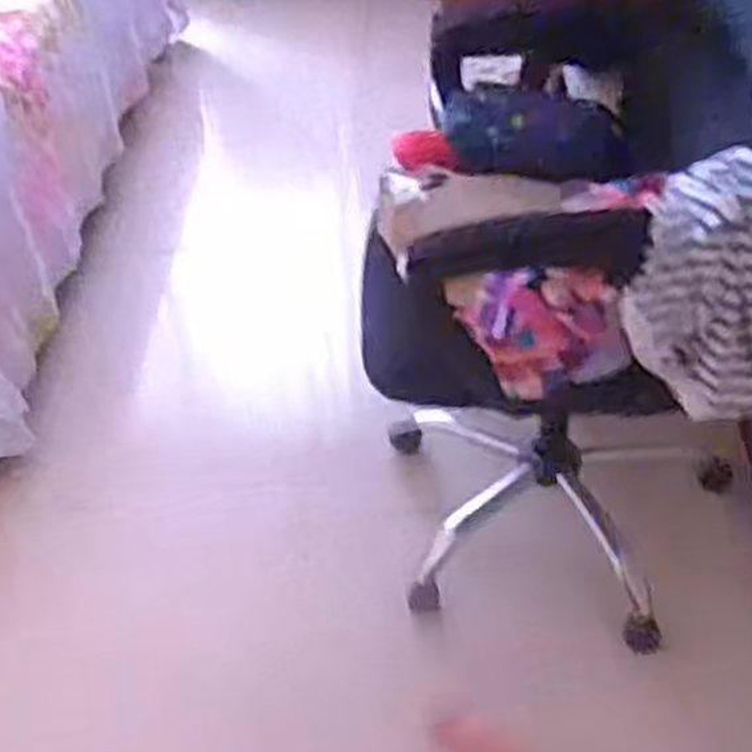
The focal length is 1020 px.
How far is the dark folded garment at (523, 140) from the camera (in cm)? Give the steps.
Edge pixels: (440, 125), (627, 147)
Actual span ≈ 25.3 cm
Span in the image = sqrt((627 - 440)^2 + (147 - 125)^2) = 188 px
Depth = focal length * actual span / span in the image = 1020 * 25.3 / 188 = 137.3 cm
